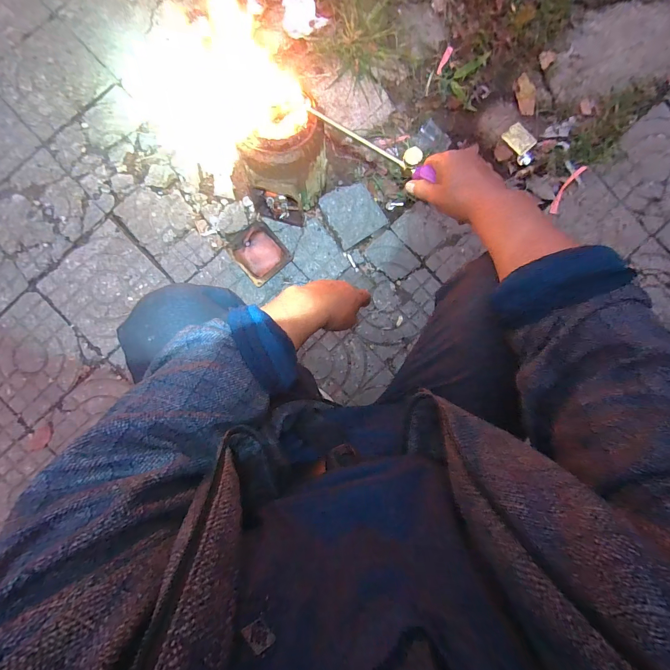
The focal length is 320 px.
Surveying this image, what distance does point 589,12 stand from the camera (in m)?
0.84

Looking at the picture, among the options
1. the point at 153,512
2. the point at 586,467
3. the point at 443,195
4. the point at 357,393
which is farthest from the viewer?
the point at 357,393

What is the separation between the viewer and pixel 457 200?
0.40m

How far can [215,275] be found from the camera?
2.598 feet

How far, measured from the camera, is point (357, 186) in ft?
2.63

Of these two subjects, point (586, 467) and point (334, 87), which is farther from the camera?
point (334, 87)

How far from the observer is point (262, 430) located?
0.34 meters

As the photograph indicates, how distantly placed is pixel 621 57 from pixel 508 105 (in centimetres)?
32.8

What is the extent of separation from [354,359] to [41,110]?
39.61 inches

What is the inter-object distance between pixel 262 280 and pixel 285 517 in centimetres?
61.2

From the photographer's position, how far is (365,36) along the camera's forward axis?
2.623 feet

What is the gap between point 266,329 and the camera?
33.4cm

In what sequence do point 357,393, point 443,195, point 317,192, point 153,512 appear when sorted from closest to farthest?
1. point 153,512
2. point 443,195
3. point 317,192
4. point 357,393

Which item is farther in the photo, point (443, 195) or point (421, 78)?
point (421, 78)

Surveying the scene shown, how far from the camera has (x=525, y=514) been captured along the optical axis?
0.18 m

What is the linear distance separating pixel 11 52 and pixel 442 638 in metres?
1.40

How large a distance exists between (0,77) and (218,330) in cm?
107.4

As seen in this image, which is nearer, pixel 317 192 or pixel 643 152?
pixel 317 192

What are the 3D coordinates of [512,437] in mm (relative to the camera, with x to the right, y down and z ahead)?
(142, 82, 253)

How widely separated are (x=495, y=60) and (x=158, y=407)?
1.14 m

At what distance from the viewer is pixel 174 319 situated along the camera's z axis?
1.188 ft

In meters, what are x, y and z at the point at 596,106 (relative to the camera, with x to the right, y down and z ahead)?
(0.703, -0.613, 0.850)

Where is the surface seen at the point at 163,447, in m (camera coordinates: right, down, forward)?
(-0.133, 0.087, 0.246)
